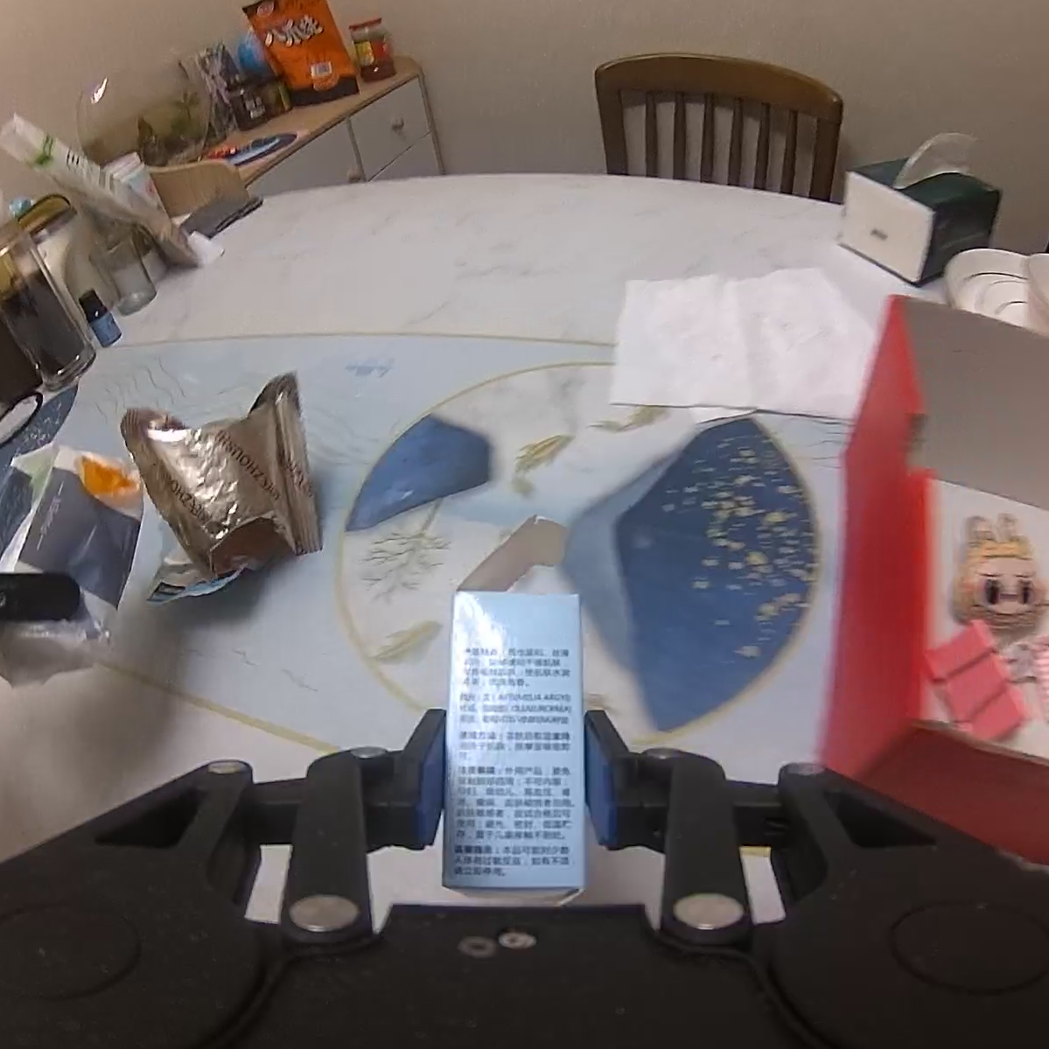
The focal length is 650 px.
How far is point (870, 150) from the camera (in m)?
0.846
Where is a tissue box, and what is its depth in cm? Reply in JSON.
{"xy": [918, 216], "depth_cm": 35.8}
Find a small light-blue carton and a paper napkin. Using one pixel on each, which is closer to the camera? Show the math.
Small light-blue carton: pixel (515, 676), depth ≈ 12.7 cm
Paper napkin: pixel (733, 339), depth ≈ 37.8 cm
Depths: 12.7 < 37.8
Closer: small light-blue carton
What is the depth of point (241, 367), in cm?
43.9
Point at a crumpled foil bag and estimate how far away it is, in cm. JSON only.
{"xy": [227, 492], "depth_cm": 27.5}
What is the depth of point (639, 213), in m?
0.494
